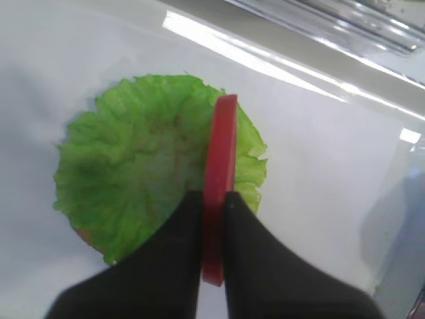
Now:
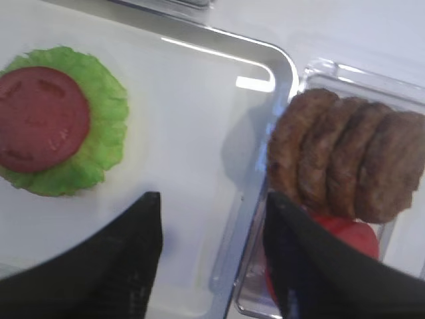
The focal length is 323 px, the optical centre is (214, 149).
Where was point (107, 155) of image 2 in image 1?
hidden
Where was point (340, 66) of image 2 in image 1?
out of view
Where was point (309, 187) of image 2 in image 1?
out of view
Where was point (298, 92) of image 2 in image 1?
out of view
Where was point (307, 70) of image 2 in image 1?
out of view
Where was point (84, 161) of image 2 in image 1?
hidden
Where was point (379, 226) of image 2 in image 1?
out of view
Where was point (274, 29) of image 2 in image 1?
out of view
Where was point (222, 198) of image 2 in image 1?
hidden
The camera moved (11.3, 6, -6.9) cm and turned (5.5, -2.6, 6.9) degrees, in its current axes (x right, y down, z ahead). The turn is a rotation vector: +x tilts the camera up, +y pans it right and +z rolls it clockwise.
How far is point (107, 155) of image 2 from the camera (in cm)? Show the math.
Match in image 1: hidden, so can't triangulate
Estimated depth ≈ 26.2 cm
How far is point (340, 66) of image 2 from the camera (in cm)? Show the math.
Match in image 1: out of view, so can't triangulate
Estimated depth ≈ 28.2 cm
